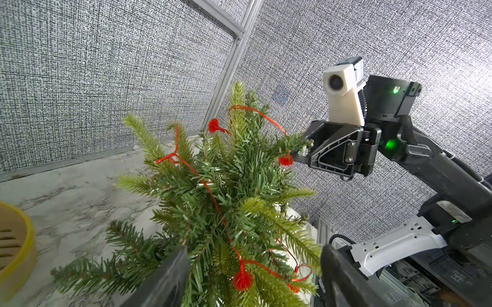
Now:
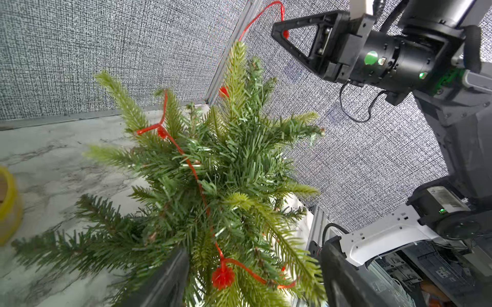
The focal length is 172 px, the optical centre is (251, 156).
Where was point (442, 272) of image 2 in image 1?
[457, 276]
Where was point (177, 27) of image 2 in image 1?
[174, 71]
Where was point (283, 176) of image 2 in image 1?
[284, 184]
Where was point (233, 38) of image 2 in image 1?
[223, 74]
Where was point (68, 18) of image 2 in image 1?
[81, 74]
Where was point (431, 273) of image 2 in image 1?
[446, 279]
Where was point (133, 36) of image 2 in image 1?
[136, 82]
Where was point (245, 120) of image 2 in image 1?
[248, 142]
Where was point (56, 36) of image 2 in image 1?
[70, 90]
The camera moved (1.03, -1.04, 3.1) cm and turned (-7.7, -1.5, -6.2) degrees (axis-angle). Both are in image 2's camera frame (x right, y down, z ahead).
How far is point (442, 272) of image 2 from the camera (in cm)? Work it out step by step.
Same point in image 1: (457, 276)
Lens distortion: small, but non-square pixels can throw off triangulation
Depth by eye ≈ 131.4 cm
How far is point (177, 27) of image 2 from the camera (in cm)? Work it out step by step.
Same point in image 1: (174, 71)
Lens distortion: small, but non-square pixels can throw off triangulation
Depth by eye ≈ 52.5 cm
